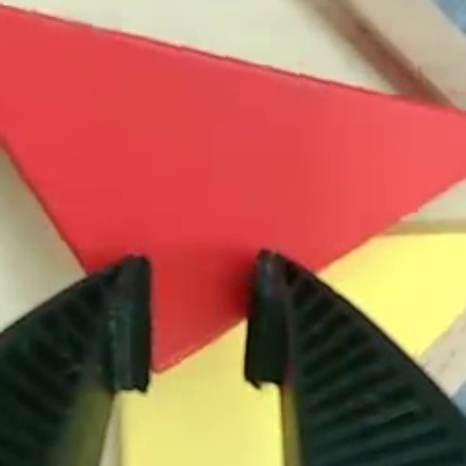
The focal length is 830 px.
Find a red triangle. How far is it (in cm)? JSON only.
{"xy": [178, 156], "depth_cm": 12.1}
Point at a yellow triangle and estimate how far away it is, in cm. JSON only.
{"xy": [200, 439], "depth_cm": 13.5}
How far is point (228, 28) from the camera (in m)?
0.14
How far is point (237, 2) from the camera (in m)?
0.14
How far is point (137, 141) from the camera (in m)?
0.12
